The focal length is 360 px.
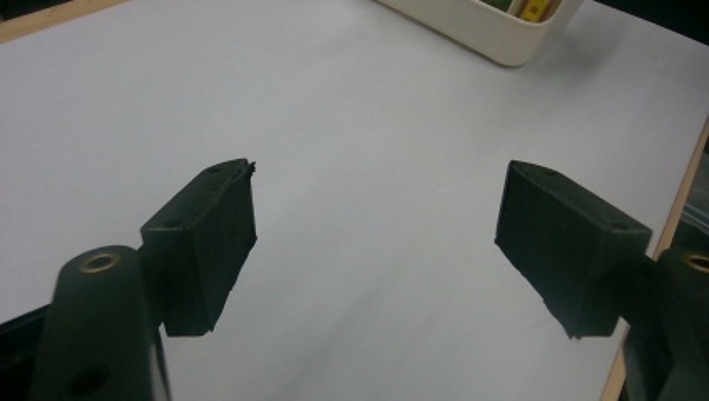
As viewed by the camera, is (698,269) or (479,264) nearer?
(698,269)

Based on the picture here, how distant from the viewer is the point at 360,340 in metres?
0.193

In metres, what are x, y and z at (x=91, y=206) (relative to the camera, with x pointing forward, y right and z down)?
(0.225, -0.164, 0.004)

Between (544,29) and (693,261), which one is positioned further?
(544,29)

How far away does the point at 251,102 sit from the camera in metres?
0.295

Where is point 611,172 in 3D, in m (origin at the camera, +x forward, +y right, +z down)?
(0.285, 0.205, -0.021)

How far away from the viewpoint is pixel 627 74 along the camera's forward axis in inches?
14.57

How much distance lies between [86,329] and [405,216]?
20.2 cm

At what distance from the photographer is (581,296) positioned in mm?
79

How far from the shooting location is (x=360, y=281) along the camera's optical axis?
0.212 m

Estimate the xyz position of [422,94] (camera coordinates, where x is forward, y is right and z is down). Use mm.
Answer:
(321, 62, -94)

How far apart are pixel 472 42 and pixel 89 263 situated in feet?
1.214

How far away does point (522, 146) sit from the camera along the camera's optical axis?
29.4 centimetres

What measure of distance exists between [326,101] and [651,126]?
293 millimetres

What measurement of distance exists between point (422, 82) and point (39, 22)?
0.374 m

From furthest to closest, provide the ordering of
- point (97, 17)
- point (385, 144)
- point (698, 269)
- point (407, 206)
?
point (97, 17), point (385, 144), point (407, 206), point (698, 269)

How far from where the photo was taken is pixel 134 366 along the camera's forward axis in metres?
0.050

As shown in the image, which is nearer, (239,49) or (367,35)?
(239,49)

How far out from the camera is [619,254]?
74 millimetres

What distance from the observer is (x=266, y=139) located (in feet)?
0.895

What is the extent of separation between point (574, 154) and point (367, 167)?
173 mm

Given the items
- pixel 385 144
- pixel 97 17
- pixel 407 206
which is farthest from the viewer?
pixel 97 17

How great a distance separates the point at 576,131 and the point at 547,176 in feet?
0.865
